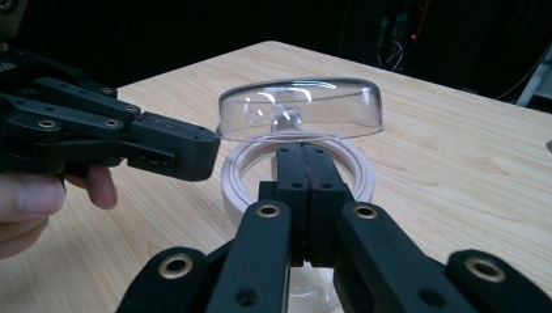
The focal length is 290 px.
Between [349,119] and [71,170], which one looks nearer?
[349,119]

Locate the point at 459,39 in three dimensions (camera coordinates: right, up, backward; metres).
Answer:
(0.865, 0.548, -1.330)

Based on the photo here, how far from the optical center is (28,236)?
156mm

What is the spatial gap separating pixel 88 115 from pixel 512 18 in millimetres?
1796

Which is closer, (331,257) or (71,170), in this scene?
(331,257)

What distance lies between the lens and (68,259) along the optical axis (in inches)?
8.38

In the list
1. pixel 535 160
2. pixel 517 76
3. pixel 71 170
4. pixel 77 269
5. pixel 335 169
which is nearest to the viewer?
pixel 335 169

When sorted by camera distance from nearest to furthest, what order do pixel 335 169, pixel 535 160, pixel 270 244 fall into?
pixel 270 244
pixel 335 169
pixel 535 160

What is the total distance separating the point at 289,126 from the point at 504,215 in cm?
23.0

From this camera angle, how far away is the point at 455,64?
135.8 cm

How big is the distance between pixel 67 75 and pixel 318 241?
0.157m

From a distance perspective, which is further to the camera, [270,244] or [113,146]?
[113,146]

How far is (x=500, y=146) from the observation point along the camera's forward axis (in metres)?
0.317

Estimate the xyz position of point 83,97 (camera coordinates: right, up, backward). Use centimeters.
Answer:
(-9.3, 2.8, -13.6)

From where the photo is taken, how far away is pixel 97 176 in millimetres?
153

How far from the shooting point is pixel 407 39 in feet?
5.490

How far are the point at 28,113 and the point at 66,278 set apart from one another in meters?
0.151

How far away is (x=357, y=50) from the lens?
1.452 metres

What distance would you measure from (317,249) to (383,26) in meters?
1.738

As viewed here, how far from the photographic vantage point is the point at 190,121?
14.74 inches

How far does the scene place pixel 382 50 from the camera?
5.388ft

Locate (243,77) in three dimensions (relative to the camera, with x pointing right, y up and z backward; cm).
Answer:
(-5.5, 13.3, -48.4)

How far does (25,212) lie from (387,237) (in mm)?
139
